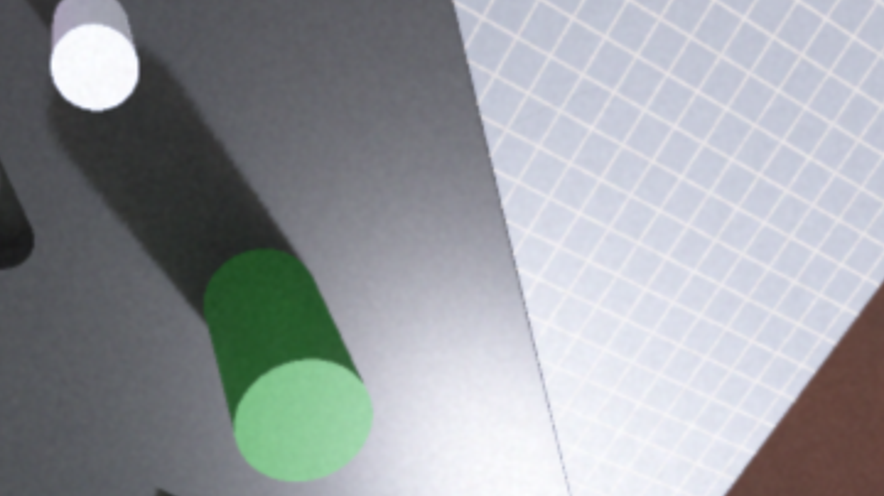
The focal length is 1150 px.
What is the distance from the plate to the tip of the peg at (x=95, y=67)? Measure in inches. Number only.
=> 1
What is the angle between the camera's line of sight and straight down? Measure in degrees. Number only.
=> 28
